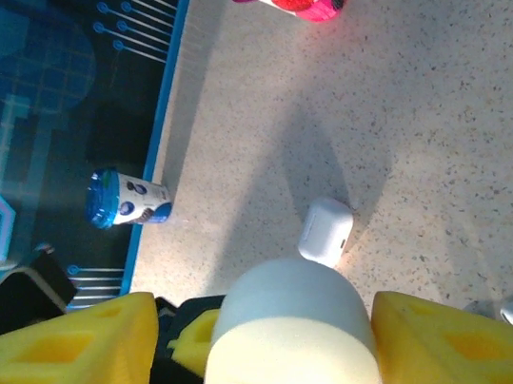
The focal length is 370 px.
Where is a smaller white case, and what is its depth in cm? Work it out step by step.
Position in the image: (327, 226)
Edges: (304, 223), (348, 238)
Apparent size = √((348 − 304)² + (238 − 223)²) = 46 px
Real size ≈ 4.0 cm
Distance = focal length × real size / apparent size = 370 × 4.0 / 46 = 32.2 cm
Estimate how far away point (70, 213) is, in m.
0.681
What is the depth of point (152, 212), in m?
0.582
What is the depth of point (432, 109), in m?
0.279
